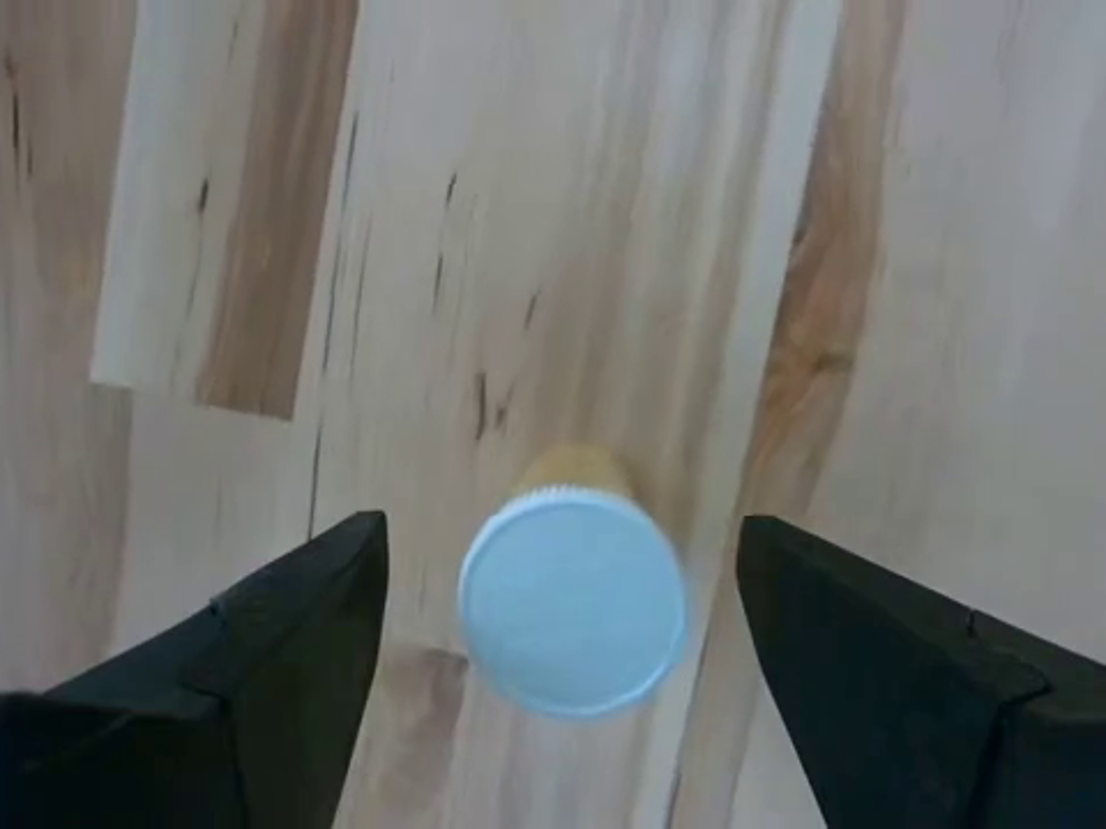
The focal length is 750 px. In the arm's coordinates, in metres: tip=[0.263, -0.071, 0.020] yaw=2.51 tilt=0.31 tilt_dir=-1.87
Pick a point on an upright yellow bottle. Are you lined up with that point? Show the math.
Upright yellow bottle: at (572, 604)
Going straight down, the gripper lands at: (578, 550)
Error right in the image ≈ 0.000 m
Error up in the image ≈ 0.002 m
Image right, in the arm's axes = (cos(yaw), sin(yaw)) = (cos(2.51), sin(2.51)) = (-0.807, 0.590)
Image up, in the arm's axes = (-sin(yaw), cos(yaw)) = (-0.590, -0.807)
Move = error right × image right + error up × image up = 0.000 × (-0.807, 0.590) + 0.002 × (-0.590, -0.807) = (-0.001, -0.002) m
Goal = tip + move = (0.263, -0.071) + (-0.001, -0.002) = (0.262, -0.073) m
Length of the move = √((-0.001)² + (-0.002)²) = 0.002 m
Lined up (within 0.02 m)? 0.002 < 0.02, so yes
